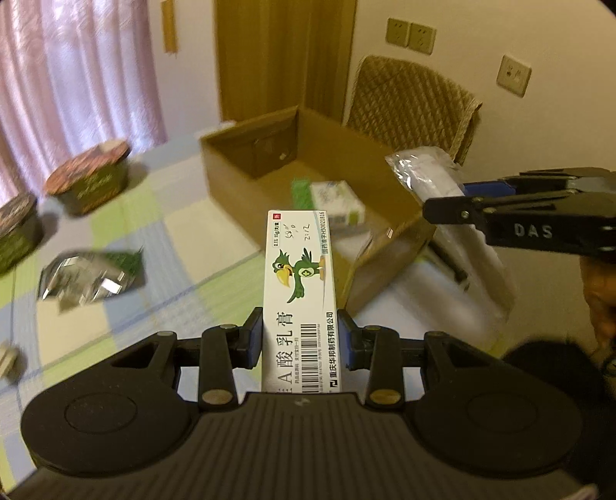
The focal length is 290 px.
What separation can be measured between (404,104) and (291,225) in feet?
2.500

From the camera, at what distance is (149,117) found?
1265 millimetres

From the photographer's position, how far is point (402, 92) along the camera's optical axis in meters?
0.726

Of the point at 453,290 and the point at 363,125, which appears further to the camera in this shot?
the point at 363,125

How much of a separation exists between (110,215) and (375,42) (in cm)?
90.5

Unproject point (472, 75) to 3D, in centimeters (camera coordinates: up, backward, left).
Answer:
(45.7, -57.4, -45.9)

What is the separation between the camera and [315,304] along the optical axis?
0.468 feet

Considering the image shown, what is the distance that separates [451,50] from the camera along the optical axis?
57.7cm

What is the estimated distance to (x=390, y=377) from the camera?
0.223ft

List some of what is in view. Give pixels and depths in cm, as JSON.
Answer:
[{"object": "open cardboard box", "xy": [246, 192], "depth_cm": 36.0}, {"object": "checked tablecloth", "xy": [114, 307], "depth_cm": 34.9}, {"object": "green parrot", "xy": [300, 285], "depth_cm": 14.8}, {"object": "crumpled foil packet", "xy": [89, 280], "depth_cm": 33.3}]

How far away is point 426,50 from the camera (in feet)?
2.088

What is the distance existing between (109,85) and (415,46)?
1.335 meters

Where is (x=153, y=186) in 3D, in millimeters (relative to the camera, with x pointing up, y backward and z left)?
(123, -536, 311)

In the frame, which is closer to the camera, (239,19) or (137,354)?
(137,354)

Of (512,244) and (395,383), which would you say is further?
(512,244)

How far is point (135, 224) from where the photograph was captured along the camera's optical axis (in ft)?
1.514

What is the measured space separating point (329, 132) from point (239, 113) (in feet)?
1.276

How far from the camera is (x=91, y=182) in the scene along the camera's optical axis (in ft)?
1.433
